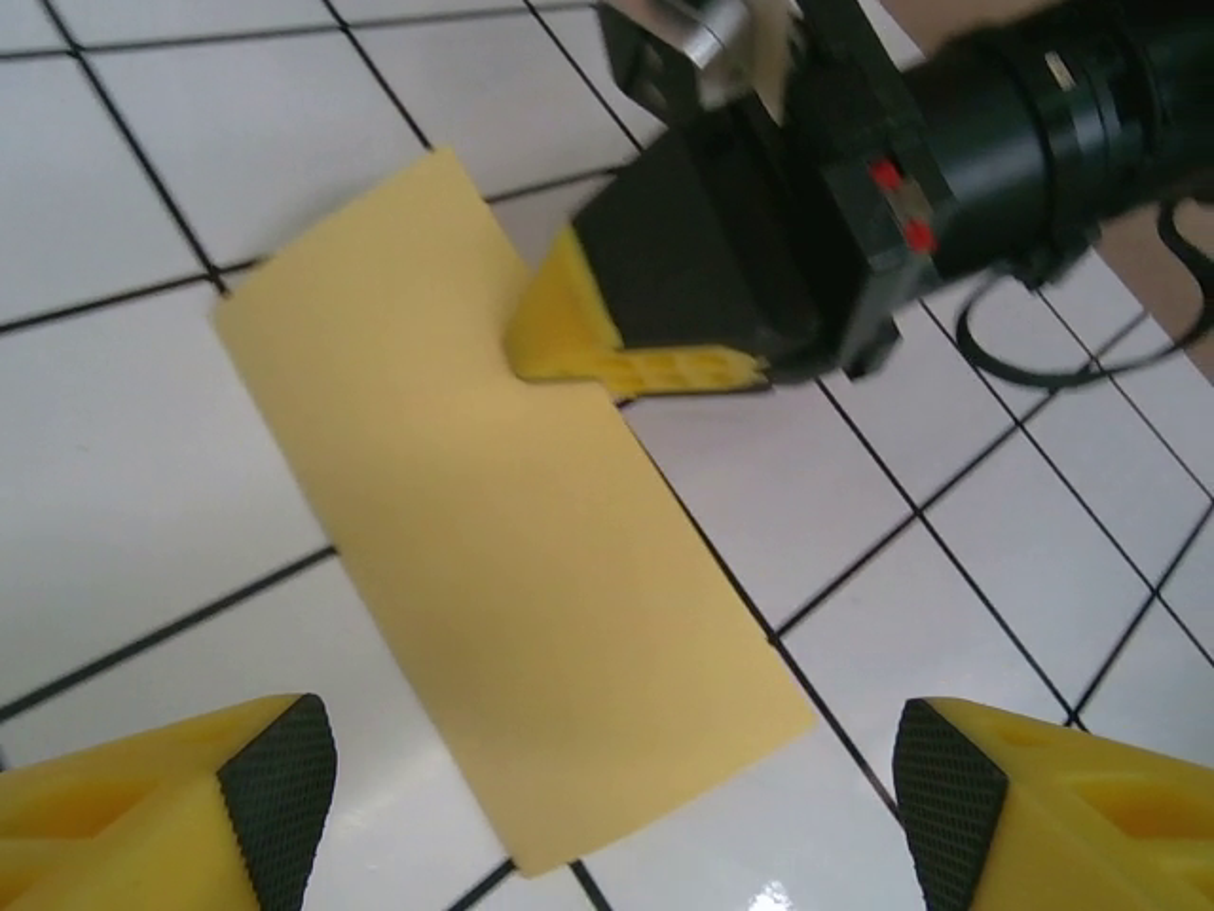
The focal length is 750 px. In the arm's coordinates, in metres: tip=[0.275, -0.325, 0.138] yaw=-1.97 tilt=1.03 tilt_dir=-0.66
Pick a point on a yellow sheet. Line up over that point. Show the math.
Yellow sheet: at (596, 678)
Spot straight below the gripper: (417, 811)
Error right in the image ≈ 0.033 m
Error up in the image ≈ 0.029 m
Image right, in the arm's axes = (cos(yaw), sin(yaw)) = (cos(-1.97), sin(-1.97)) = (-0.389, -0.921)
Image up, in the arm's axes = (-sin(yaw), cos(yaw)) = (0.921, -0.389)
Move = error right · image right + error up · image up = 0.033 · (-0.389, -0.921) + 0.029 · (0.921, -0.389) = (0.014, -0.042) m
Goal = tip + move = (0.275, -0.325) + (0.014, -0.042) = (0.289, -0.367) m
Distance to move = √(0.014² + (-0.042)²) = 0.044 m
Lined up before the move (within 0.02 m)? 0.044 ≥ 0.02, so no
